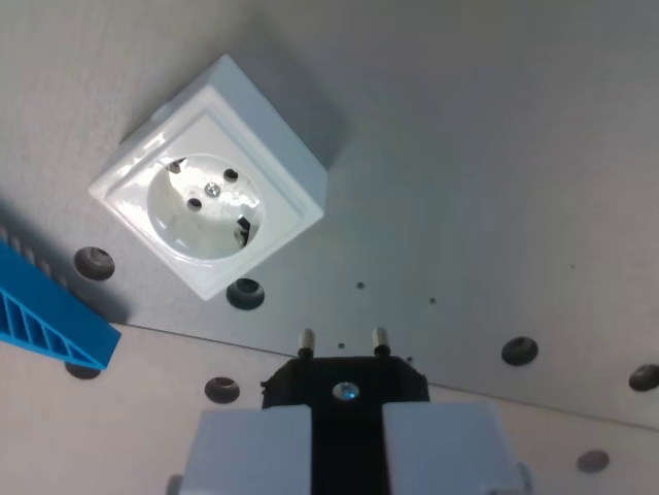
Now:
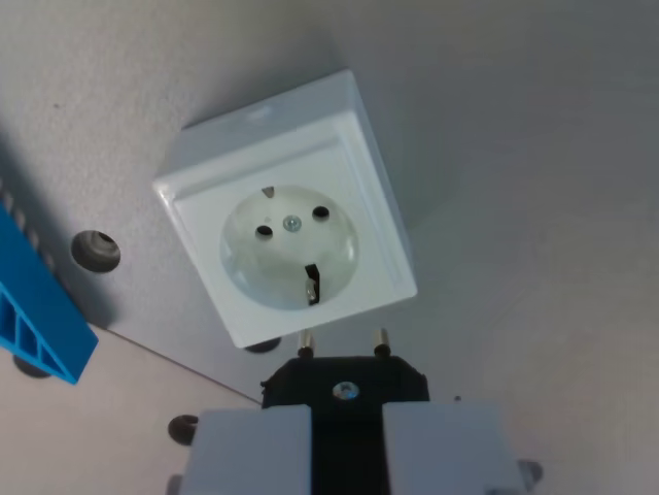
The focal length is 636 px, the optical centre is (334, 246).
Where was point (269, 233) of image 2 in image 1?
[199, 203]
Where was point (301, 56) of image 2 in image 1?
[185, 56]
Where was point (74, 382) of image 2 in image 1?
[104, 368]
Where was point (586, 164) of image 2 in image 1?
[452, 65]
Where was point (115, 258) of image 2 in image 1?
[113, 265]
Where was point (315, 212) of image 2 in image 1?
[227, 176]
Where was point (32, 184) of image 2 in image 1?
[28, 224]
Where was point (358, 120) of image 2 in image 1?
[216, 89]
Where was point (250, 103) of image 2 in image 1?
[162, 107]
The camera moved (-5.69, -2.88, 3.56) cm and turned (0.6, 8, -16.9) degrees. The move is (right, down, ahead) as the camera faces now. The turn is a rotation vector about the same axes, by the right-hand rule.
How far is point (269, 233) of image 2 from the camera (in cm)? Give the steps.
Same point in image 1: (199, 203)
Lens distortion: small
Without the rotation = (199, 203) rotated by (-0.6, -8, 16.9) degrees = (123, 156)
Shift in x = 123 - 269 = -146 px
Pixels from centre = 123 - 334 = -211 px
Depth = (focal length * move right - pixels from centre * move ahead) / shift = (636 * (-5.69) - (-211) * 3.56) / (-146) = (-3618.84 - (-751.16)) / (-146) = -2867.68 / (-146) = 19.6 cm
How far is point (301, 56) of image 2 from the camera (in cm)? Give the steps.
Same point in image 1: (185, 56)
Lens distortion: small
Without the rotation = (185, 56) rotated by (-0.6, -8, 16.9) degrees = (154, 7)
Shift in x = 154 - 301 = -147 px
Pixels from centre = 154 - 334 = -180 px
Depth = (focal length * move right - pixels from centre * move ahead) / shift = (636 * (-5.69) - (-180) * 3.56) / (-147) = (-3618.84 - (-640.8)) / (-147) = -2978.04 / (-147) = 20.3 cm
